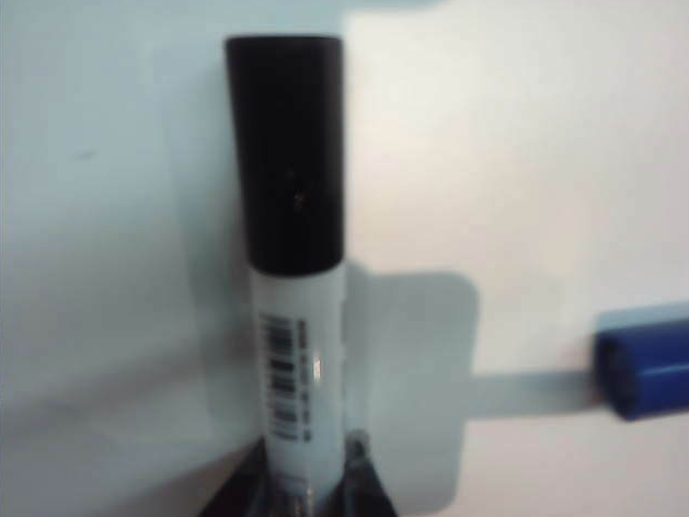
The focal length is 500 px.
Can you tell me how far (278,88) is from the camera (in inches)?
2.42

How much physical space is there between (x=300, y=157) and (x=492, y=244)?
0.139 feet

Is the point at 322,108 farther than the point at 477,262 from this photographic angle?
No

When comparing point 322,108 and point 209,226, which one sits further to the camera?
point 209,226

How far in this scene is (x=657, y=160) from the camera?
0.274 feet

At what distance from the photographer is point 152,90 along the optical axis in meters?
0.077

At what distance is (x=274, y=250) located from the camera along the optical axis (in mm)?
69

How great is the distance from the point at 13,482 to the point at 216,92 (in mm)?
98

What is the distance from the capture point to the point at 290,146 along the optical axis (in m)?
0.064

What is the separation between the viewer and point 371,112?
0.260 feet

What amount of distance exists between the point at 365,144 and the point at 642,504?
0.111 metres

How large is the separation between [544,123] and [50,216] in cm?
8.3

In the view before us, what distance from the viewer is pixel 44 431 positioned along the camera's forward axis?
0.105 m

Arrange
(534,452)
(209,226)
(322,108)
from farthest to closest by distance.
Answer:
1. (534,452)
2. (209,226)
3. (322,108)

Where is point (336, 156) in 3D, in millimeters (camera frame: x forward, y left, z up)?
(67, 1, 14)

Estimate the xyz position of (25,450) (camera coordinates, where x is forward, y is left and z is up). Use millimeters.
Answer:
(107, 68, -41)

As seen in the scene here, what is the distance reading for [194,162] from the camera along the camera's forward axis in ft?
0.269

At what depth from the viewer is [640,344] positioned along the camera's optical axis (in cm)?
9.0

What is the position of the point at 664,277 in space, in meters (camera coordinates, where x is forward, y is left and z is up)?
(0.093, -0.060, -0.004)

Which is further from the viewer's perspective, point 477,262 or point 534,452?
point 534,452

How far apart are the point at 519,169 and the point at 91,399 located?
0.306ft

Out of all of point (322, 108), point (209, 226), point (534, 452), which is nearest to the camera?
point (322, 108)

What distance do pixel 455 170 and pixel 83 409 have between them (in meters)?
0.087
